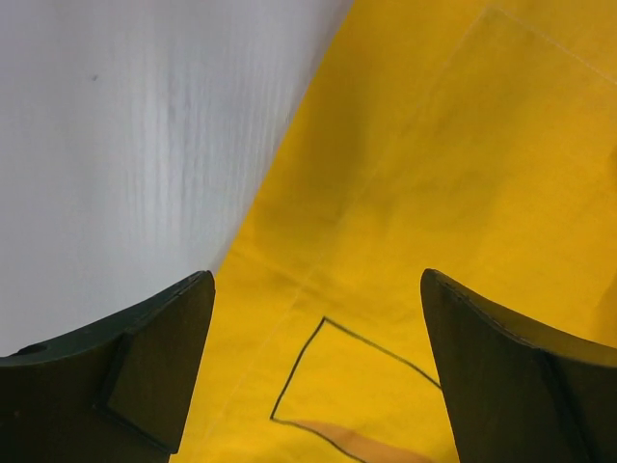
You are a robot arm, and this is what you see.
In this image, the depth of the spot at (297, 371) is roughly 22 cm.
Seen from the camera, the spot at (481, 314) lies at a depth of 10 cm.
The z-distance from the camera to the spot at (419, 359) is 22 cm.
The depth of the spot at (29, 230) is 19 cm.
